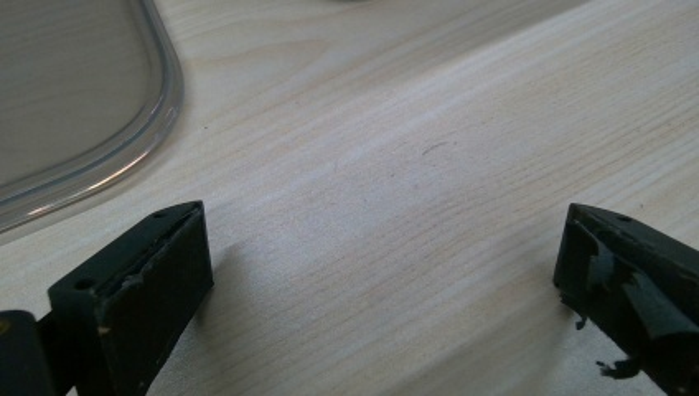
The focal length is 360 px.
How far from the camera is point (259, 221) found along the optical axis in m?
0.105

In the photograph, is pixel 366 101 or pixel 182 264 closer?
pixel 182 264

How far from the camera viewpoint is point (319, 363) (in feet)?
0.291

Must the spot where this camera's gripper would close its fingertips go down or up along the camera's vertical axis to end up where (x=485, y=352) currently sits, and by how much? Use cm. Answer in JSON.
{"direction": "down", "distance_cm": 3.1}

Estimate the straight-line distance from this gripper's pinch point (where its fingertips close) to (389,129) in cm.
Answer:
3.1

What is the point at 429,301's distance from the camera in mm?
95

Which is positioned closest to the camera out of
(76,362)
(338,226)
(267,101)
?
(76,362)

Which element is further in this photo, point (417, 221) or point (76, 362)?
point (417, 221)

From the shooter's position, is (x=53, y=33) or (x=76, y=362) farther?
(x=53, y=33)

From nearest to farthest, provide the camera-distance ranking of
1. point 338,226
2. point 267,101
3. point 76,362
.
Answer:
point 76,362 → point 338,226 → point 267,101

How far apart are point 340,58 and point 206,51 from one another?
5.1 cm

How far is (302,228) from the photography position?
0.104 meters

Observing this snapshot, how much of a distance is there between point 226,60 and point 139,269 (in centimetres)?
9.6

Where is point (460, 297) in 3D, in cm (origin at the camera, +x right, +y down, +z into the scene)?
(3.0, 2.7, 9.5)

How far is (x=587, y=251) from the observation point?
7.6 cm

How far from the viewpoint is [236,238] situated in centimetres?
10.3

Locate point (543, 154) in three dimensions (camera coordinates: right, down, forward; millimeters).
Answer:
(62, -14, 114)

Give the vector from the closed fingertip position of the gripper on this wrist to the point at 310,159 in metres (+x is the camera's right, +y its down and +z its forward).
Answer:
(-0.022, -0.020, 0.001)

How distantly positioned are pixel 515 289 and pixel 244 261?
74mm

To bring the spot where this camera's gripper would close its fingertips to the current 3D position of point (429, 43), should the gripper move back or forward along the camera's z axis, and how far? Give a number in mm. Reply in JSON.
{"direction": "forward", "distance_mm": 23}

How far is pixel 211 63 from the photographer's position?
13.3 centimetres

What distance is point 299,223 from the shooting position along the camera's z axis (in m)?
0.105

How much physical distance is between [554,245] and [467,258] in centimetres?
2.6

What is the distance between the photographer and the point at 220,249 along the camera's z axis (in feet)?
0.333

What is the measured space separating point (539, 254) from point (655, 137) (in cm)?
6.2

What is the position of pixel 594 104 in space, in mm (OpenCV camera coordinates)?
(85, -32, 123)

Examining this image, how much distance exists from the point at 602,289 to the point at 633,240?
1.2 cm
